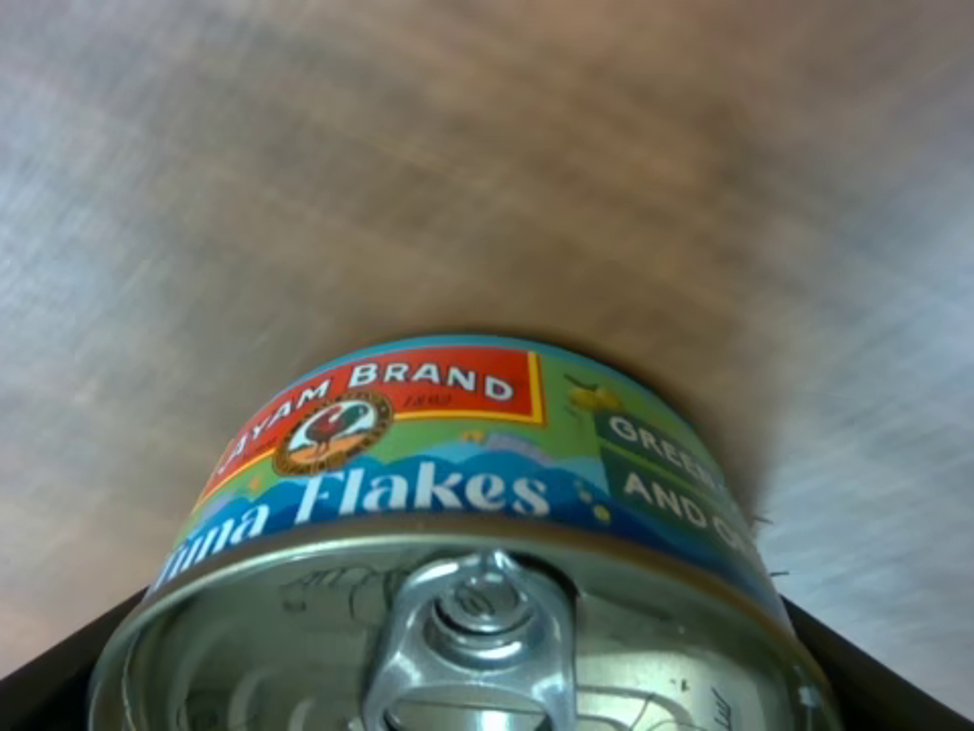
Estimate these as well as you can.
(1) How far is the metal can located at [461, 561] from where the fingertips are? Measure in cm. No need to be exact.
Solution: Around 4 cm
